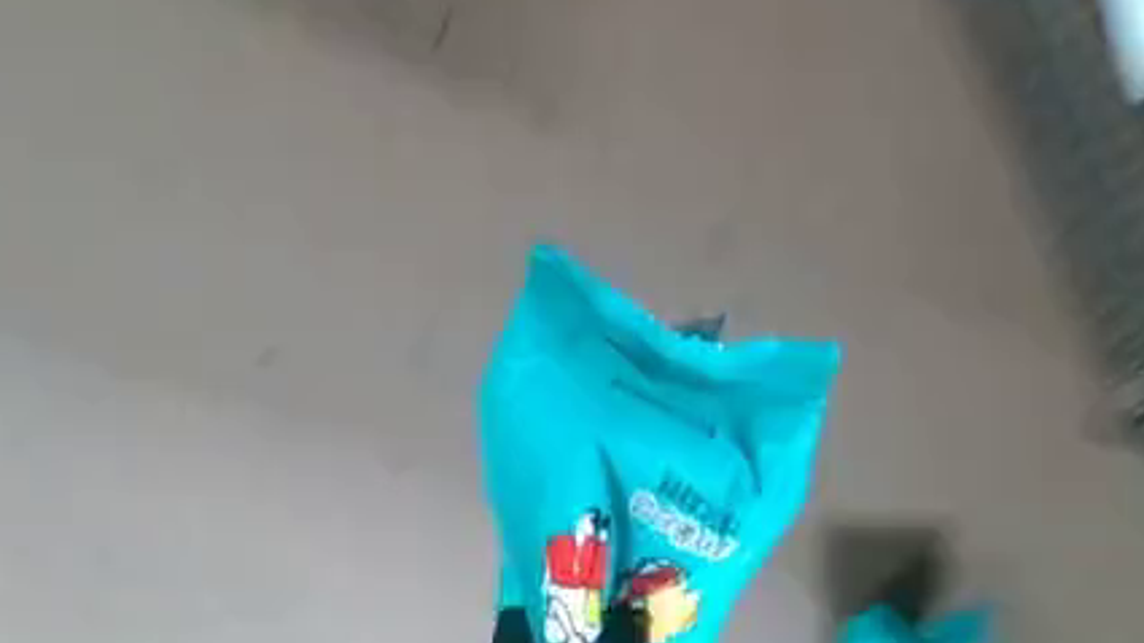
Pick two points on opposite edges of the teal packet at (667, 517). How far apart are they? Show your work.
Actual span ~ 4.3 cm
Endpoints: (486, 456), (769, 552)
Apparent span = sqrt((769 - 486)**2 + (552 - 456)**2) = 299 px
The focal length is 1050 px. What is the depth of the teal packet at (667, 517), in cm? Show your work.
Distance from the camera = focal length * actual span / apparent span = 1050 * 4.3 / 299 = 15.1 cm
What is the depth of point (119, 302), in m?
0.307
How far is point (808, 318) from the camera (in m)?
0.367
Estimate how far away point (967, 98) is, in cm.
37.6
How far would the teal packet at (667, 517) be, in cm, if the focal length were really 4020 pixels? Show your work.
Distance from the camera = focal length * actual span / apparent span = 4020 * 4.3 / 299 = 57.8 cm
